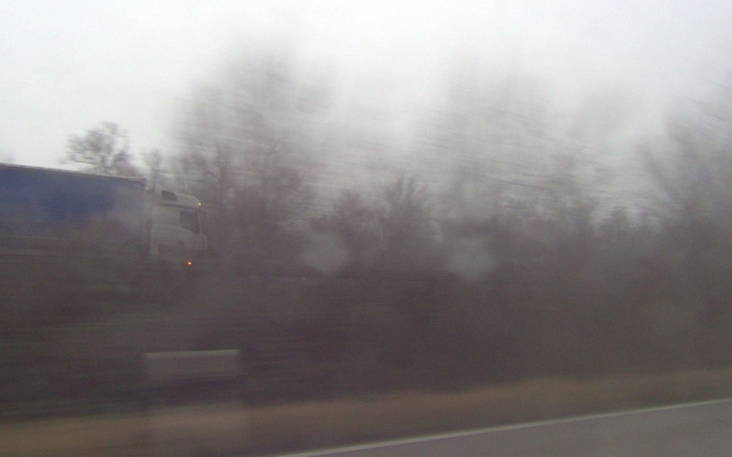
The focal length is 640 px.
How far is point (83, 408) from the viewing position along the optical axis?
8.31m

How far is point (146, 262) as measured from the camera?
1216cm

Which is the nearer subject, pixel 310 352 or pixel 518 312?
pixel 310 352

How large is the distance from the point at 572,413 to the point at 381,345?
13.4 feet

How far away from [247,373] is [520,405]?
448 cm

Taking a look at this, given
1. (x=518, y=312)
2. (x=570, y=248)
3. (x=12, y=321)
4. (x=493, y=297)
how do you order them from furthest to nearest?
(x=570, y=248) → (x=518, y=312) → (x=493, y=297) → (x=12, y=321)

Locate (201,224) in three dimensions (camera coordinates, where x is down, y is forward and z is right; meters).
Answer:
(-0.09, 14.54, -3.81)

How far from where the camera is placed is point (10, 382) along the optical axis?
823cm

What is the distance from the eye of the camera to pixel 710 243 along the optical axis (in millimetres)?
22054

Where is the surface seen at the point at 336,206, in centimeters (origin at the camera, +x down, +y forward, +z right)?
(-43, 1308, -62)

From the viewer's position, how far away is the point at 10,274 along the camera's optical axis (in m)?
9.84

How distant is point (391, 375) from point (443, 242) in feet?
12.1

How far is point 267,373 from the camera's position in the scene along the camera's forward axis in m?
10.2

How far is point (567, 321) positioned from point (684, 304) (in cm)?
569

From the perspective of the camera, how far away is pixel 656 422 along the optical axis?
785cm

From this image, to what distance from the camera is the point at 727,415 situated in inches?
335

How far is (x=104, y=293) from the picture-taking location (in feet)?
41.5

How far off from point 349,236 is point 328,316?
2245 mm

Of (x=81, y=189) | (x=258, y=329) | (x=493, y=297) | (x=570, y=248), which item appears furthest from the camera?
(x=81, y=189)

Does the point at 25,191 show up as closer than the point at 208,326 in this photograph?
No

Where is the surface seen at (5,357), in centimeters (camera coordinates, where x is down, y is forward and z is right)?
(184, 890, -541)

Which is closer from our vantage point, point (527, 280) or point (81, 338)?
point (81, 338)

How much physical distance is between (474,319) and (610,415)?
6.60 m
